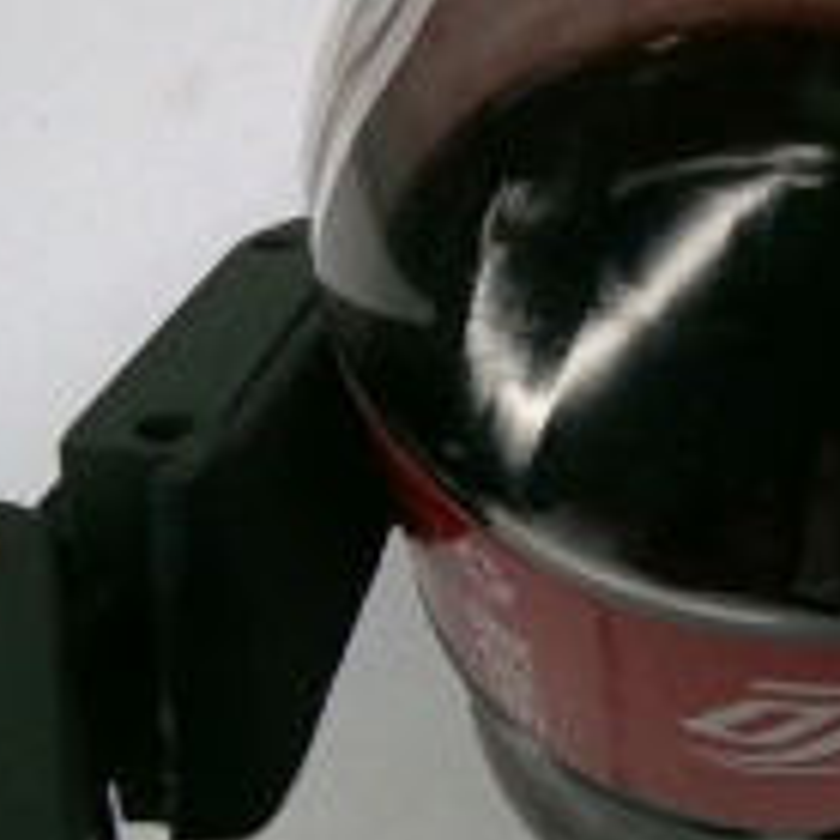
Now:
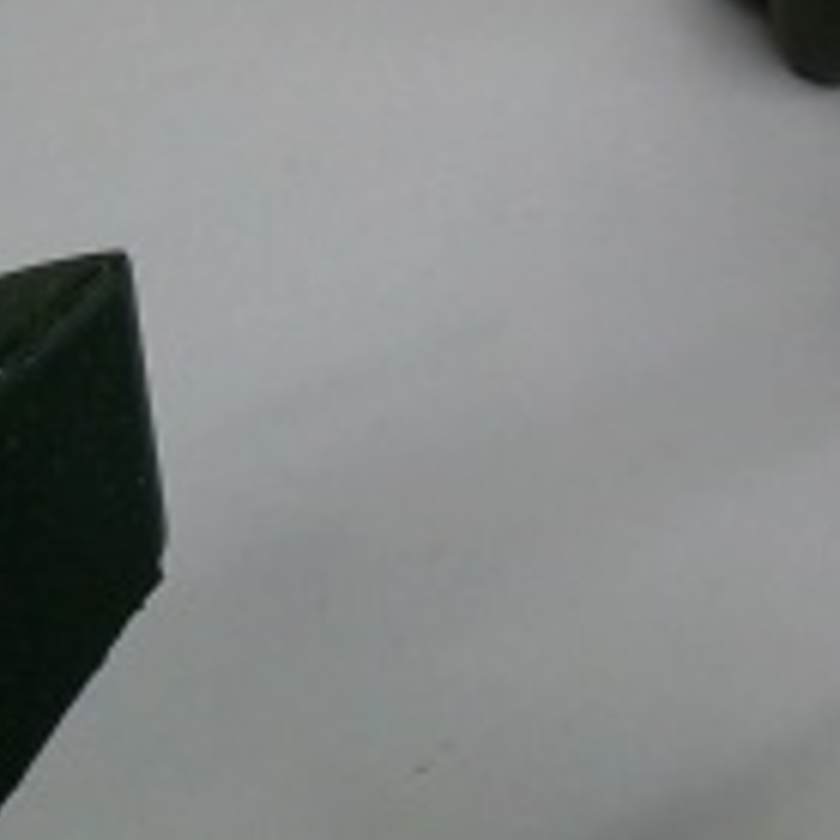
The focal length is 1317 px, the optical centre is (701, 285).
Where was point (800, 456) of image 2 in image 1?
hidden
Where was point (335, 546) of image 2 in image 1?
out of view
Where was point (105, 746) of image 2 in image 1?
out of view
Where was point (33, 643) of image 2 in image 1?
on the gripper
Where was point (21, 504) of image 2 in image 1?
on the gripper
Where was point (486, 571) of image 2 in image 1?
out of view
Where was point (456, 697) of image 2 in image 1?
out of view
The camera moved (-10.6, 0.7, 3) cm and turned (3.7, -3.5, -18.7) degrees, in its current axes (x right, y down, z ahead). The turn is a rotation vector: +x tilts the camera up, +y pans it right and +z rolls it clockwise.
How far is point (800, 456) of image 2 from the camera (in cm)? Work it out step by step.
In image 1: hidden, so can't triangulate
Depth ≈ 17.9 cm
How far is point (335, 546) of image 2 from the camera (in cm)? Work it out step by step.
In image 1: out of view, so can't triangulate
Depth ≈ 15.9 cm
